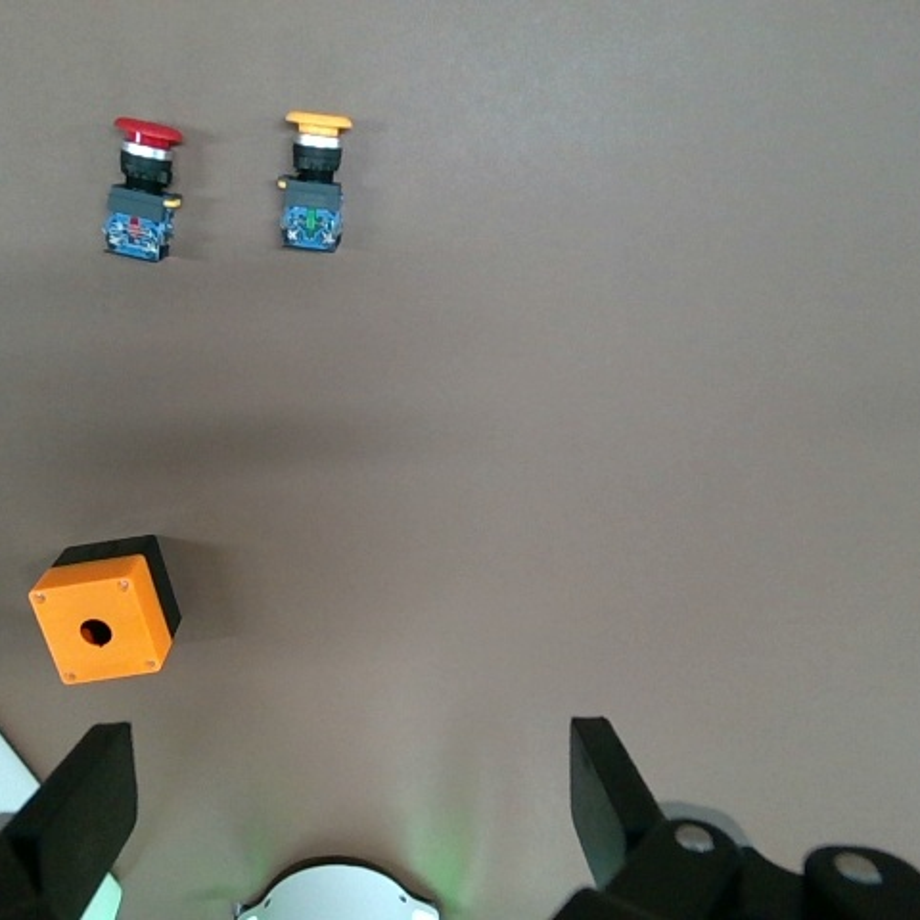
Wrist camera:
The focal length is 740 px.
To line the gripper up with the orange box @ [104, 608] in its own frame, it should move 187 mm to the left and 77 mm down.
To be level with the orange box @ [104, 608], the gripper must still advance 331 mm.
